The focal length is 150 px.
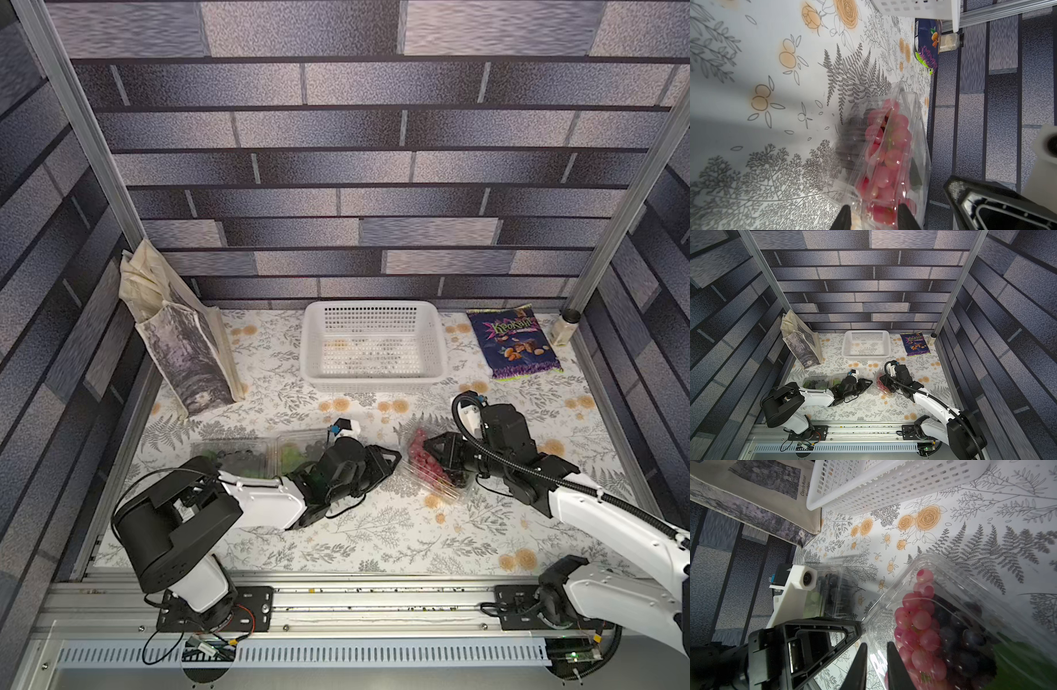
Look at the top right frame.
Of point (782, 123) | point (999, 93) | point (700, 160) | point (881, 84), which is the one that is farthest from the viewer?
point (999, 93)

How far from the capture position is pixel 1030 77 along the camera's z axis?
51.6 cm

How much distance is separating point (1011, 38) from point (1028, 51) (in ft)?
0.227

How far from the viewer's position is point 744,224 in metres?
0.093

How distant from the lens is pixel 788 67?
0.390ft

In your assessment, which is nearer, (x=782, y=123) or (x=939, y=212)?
(x=782, y=123)

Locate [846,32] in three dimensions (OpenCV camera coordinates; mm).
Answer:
(-30, -85, 177)

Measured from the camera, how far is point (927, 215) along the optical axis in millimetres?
593

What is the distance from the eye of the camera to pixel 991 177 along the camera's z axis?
51.5cm

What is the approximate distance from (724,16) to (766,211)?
0.115 meters

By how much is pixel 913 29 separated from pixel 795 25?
0.338 metres

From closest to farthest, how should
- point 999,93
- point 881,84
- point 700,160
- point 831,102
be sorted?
1. point 700,160
2. point 831,102
3. point 881,84
4. point 999,93

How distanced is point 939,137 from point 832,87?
562 millimetres

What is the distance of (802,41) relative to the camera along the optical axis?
129 millimetres

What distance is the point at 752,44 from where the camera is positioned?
0.323 feet

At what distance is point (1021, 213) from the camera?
0.116 metres

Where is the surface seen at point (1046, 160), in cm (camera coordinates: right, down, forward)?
(16.5, 4.1, 14.6)

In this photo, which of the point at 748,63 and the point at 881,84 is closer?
the point at 748,63

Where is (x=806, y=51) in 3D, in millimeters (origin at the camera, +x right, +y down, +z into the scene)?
(-56, -50, 132)

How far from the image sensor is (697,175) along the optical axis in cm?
7.7

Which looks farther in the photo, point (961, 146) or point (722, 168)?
point (961, 146)

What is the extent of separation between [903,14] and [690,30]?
0.206 m

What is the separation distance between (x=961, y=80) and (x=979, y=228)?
603 mm
